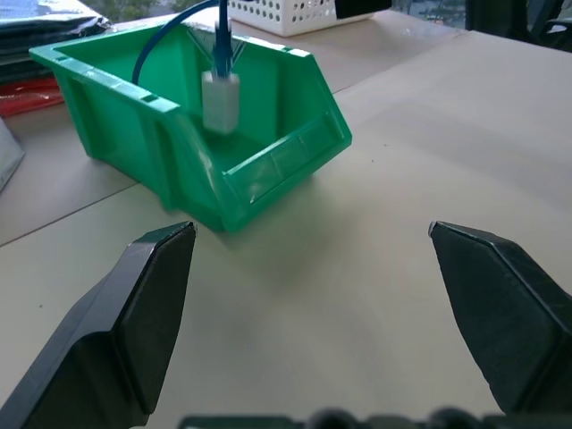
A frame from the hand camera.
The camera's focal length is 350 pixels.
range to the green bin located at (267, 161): 193 mm
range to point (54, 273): 181 mm
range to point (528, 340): 65 mm
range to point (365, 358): 154 mm
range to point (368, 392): 142 mm
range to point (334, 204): 239 mm
